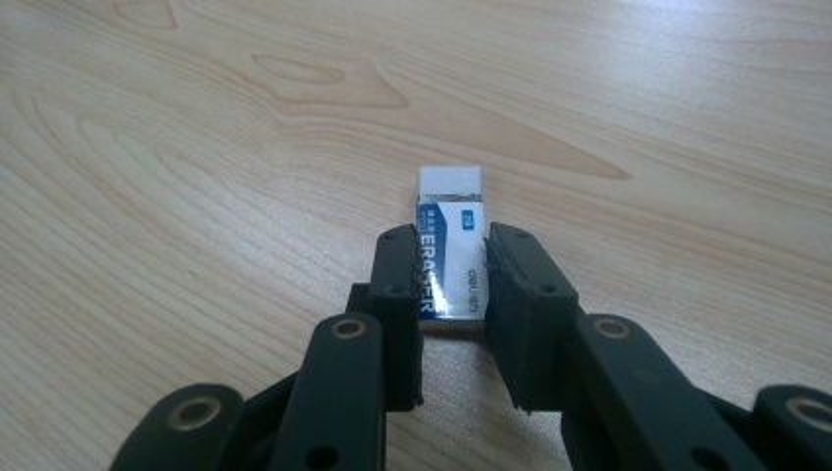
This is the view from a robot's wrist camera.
How wide must the gripper open to fit around the small white eraser seen at column 450, row 252 in inches? Approximately 0.5 inches.
How do the wooden counter seen at column 197, row 148 and the small white eraser seen at column 450, row 252 compare, which is closer to the camera? The small white eraser is the nearer one.
Taking depth into account, what's the distance between the small white eraser seen at column 450, row 252 and the wooden counter seen at column 197, row 148 in inches? Close to 3.8 inches.
